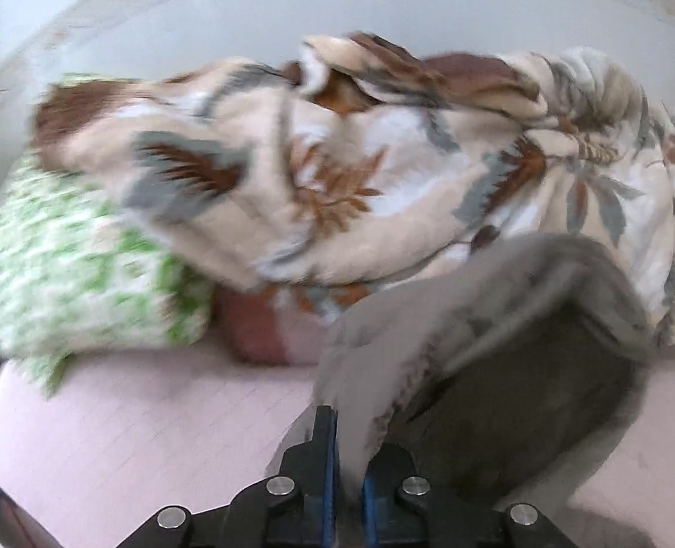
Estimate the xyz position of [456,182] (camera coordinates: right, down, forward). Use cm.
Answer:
(12.0, -9.6, 33.5)

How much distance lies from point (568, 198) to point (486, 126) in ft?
0.400

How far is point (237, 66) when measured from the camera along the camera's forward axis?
0.400 metres

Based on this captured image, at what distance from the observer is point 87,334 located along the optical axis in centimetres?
32.8

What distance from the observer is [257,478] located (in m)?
0.311

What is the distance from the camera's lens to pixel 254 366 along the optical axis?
436 millimetres

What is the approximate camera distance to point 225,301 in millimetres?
413

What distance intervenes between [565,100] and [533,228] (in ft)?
0.706

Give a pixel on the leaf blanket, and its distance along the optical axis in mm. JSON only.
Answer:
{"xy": [403, 171], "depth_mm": 356}

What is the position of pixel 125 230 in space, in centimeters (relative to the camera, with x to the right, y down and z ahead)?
(-21.0, -5.0, 30.4)

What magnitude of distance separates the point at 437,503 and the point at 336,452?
3.2cm

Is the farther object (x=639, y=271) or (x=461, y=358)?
(x=639, y=271)

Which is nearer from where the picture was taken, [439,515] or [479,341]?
[439,515]

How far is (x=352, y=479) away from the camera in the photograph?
0.247ft

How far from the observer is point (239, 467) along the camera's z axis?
1.054 feet

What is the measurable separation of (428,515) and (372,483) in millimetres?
17

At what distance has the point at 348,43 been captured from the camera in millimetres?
383

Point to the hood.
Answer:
[505, 342]

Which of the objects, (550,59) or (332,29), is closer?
(550,59)
